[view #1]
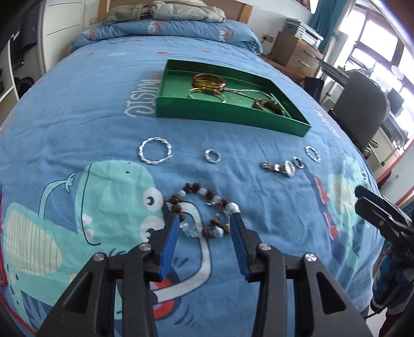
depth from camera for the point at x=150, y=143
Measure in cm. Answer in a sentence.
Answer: In camera coordinates, the point at x=150, y=143 has a depth of 19.3 centimeters.
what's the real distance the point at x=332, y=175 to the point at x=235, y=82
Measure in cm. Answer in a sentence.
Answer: The straight-line distance between the point at x=332, y=175 and the point at x=235, y=82 is 32.6 centimeters.
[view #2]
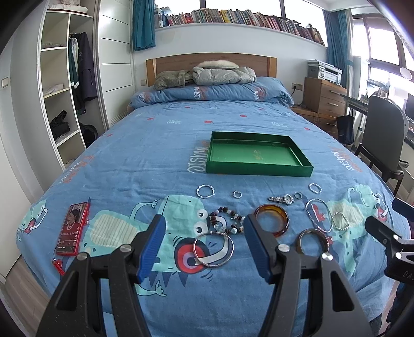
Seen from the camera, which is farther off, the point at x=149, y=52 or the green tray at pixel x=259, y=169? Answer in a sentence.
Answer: Of the point at x=149, y=52 and the green tray at pixel x=259, y=169, the one with the larger depth is the point at x=149, y=52.
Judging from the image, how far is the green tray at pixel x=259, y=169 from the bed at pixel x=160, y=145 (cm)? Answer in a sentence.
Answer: Measured in 3D, the distance from the green tray at pixel x=259, y=169 to the bed at pixel x=160, y=145 is 36.2 centimeters.
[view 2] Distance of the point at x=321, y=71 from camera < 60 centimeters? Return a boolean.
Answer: false
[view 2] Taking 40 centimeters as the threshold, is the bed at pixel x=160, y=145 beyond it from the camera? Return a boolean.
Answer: true
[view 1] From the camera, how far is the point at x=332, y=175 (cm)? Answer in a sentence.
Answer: The distance from the camera to the point at x=332, y=175 is 24.7 centimeters.
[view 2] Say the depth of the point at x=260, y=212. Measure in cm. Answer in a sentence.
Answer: The distance between the lens and the point at x=260, y=212 is 30.5 centimeters.
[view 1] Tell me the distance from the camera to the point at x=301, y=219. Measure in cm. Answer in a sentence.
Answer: Measured from the camera, the point at x=301, y=219 is 17.9 centimeters away.
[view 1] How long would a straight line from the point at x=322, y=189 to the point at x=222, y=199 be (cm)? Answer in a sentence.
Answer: The point at x=322, y=189 and the point at x=222, y=199 sit about 18.7 centimeters from each other.
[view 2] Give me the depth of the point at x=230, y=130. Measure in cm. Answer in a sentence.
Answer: Measured from the camera, the point at x=230, y=130 is 66.9 centimeters away.
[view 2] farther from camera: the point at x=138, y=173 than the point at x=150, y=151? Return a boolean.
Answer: false
